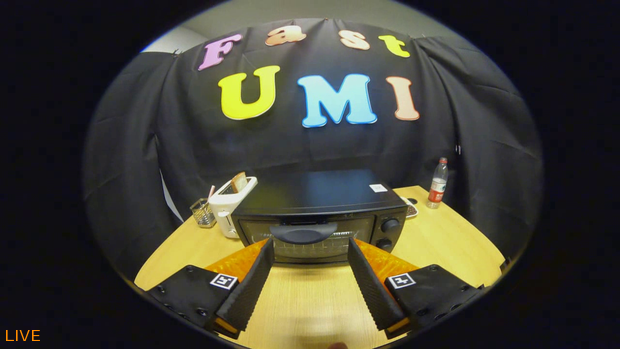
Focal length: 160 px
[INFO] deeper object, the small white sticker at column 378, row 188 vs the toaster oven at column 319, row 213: small white sticker
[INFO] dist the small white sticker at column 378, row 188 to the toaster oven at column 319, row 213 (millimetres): 154
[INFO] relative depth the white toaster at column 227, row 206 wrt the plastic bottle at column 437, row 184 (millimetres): -88
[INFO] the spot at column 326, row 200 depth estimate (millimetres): 278
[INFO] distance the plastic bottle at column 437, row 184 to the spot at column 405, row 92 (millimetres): 607
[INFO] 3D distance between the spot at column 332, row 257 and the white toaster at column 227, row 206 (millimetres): 282
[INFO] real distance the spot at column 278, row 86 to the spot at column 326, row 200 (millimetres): 658
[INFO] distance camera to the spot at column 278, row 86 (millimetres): 603
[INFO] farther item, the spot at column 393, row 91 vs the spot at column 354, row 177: spot at column 393, row 91
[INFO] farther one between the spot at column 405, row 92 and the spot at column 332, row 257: spot at column 405, row 92
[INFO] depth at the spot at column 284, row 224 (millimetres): 241
